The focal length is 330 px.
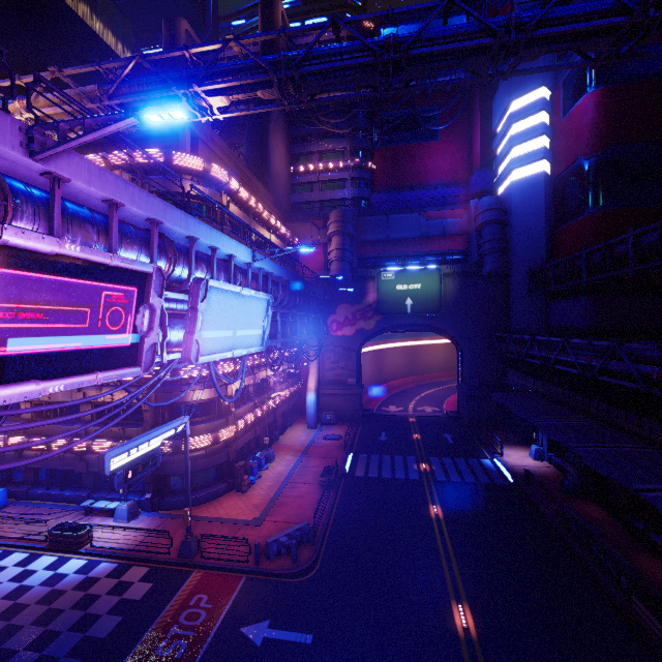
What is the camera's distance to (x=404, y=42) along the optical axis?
14648 millimetres

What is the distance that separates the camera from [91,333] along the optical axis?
7.61 m

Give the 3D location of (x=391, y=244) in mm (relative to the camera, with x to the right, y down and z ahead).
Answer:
(7690, -10976, 42062)

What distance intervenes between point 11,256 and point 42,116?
20.6 metres

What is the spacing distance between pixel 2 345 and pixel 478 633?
694 inches

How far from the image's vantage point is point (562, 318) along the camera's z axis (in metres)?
31.5

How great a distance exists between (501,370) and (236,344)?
33521 millimetres

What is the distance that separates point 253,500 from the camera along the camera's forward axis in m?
22.7

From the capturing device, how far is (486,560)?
16.7 meters

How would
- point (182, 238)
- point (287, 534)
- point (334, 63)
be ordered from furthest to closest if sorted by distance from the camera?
1. point (287, 534)
2. point (334, 63)
3. point (182, 238)

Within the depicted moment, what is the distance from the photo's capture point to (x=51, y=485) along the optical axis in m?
23.6

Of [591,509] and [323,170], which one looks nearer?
[591,509]

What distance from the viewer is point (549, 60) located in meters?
34.1

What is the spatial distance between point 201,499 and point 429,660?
634 inches

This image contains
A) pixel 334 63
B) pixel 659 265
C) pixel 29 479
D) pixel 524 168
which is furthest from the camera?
pixel 524 168

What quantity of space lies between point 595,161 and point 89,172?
36579 mm

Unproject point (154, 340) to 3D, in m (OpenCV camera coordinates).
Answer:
(-5.05, 0.28, 9.48)

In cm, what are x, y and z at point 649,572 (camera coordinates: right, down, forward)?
(1480, 1124, 1541)

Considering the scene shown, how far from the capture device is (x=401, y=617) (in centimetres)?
1357

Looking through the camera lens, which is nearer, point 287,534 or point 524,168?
point 287,534

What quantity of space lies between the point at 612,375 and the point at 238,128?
58091 millimetres

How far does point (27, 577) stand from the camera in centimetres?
1622

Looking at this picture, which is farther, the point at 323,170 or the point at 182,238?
the point at 323,170
